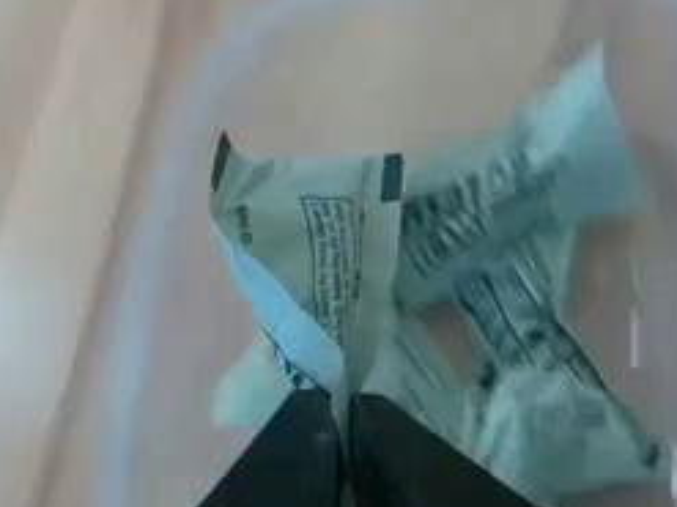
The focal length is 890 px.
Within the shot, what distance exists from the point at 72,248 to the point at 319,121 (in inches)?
2.72

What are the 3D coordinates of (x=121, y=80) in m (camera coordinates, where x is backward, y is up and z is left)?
(-0.226, 0.045, 0.056)

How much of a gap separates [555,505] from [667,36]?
91mm

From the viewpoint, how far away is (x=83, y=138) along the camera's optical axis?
0.225 meters

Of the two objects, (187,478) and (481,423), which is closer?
(481,423)

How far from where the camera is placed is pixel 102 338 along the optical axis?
0.203 m

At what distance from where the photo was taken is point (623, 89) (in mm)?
175

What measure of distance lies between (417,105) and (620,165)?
53mm

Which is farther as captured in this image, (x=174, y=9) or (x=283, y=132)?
(x=174, y=9)

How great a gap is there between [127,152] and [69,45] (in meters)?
0.042

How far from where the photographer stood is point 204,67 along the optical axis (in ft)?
0.711

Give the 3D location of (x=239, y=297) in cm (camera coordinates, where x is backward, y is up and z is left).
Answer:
(-19.2, -1.0, 2.2)

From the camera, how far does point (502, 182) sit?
15.5 cm

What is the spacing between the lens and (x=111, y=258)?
0.687 ft

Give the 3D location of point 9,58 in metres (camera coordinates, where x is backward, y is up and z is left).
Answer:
(-0.245, 0.055, 0.094)

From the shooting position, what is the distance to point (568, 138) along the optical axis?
0.486ft

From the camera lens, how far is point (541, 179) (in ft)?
0.499

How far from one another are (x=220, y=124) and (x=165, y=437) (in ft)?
0.242

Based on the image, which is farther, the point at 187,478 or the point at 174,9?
the point at 174,9

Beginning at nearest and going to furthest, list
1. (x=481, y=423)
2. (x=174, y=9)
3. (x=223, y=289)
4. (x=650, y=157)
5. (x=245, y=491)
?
(x=245, y=491) → (x=481, y=423) → (x=650, y=157) → (x=223, y=289) → (x=174, y=9)

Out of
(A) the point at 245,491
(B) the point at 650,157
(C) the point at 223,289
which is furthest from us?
(C) the point at 223,289

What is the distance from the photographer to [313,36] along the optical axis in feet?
0.680

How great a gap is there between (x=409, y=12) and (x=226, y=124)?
0.160 feet
